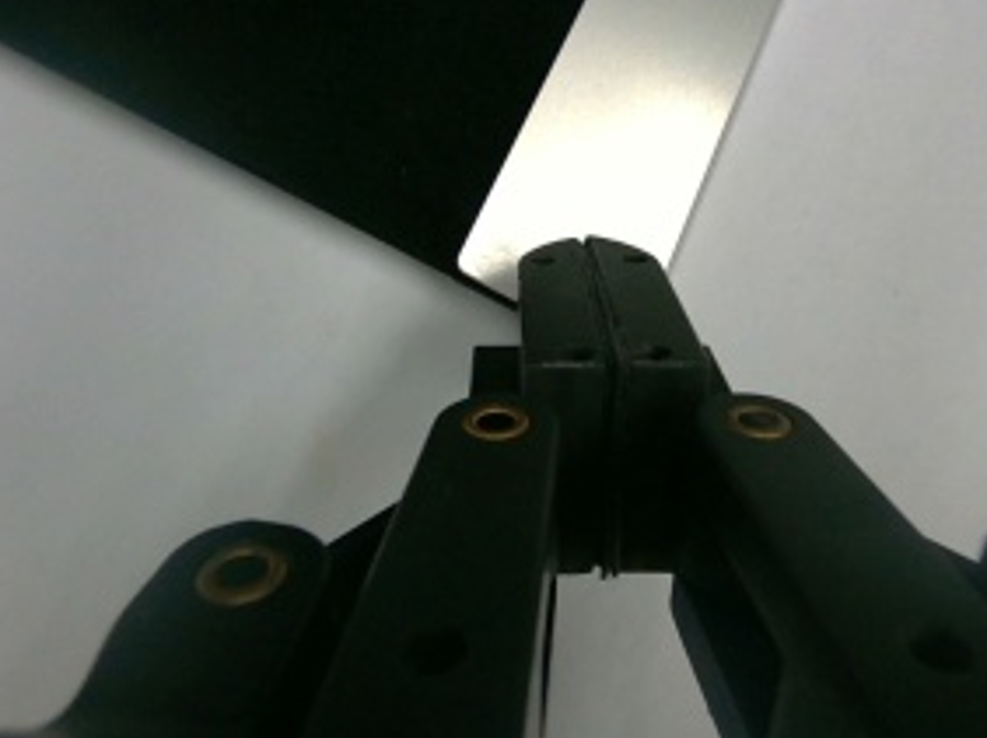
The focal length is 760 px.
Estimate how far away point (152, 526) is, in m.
0.094
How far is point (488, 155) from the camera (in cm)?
11.1
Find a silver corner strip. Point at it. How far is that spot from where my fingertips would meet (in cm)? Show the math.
Where the fingertips would meet: pixel (566, 306), depth: about 10.8 cm
Silver corner strip: pixel (631, 96), depth: about 12.1 cm
Forward = object depth - fingertip depth = 12.1 - 10.8 = 1.3 cm
Right of the fingertips: about 1.1 cm
Down from the fingertips: about -3.4 cm
Distance = sqrt(forward^2 + right^2 + down^2) = sqrt(1.3^2 + 1.1^2 + (-3.4)^2) = 3.8 cm
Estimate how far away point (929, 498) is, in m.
0.126
